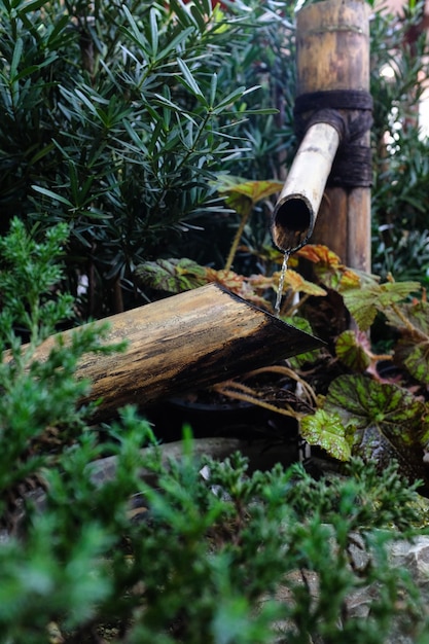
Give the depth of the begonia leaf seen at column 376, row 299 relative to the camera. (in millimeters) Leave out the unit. 1021
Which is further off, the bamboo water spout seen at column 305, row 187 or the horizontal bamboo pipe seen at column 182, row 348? bamboo water spout
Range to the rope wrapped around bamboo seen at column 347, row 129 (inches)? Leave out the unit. 44.9
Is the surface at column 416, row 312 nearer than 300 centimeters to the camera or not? yes
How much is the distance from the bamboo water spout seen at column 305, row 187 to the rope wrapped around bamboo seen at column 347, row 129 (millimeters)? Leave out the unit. 229
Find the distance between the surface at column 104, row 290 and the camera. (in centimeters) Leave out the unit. 107.8
